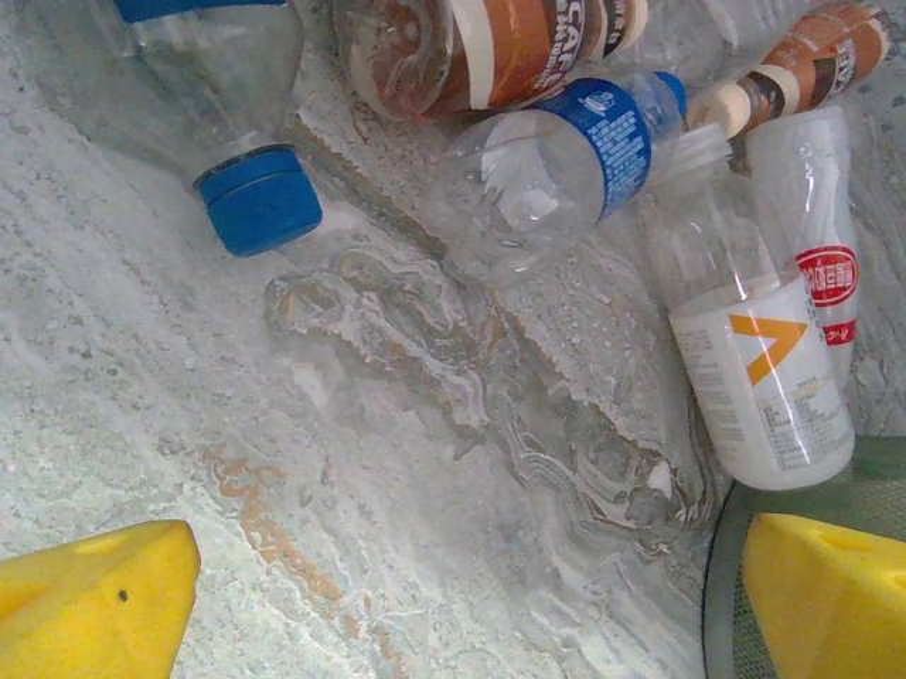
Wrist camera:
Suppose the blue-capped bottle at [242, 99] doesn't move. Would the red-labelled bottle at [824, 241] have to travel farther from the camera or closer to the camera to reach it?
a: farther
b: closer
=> b
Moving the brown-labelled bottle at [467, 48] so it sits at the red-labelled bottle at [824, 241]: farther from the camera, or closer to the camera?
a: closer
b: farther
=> b
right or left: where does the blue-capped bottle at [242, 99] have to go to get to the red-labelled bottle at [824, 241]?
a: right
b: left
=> a
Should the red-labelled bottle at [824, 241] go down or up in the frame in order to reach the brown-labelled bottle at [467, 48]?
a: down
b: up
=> b
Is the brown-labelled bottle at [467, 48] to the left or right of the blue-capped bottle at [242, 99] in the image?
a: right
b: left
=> a
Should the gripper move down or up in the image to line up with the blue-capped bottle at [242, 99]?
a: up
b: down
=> a
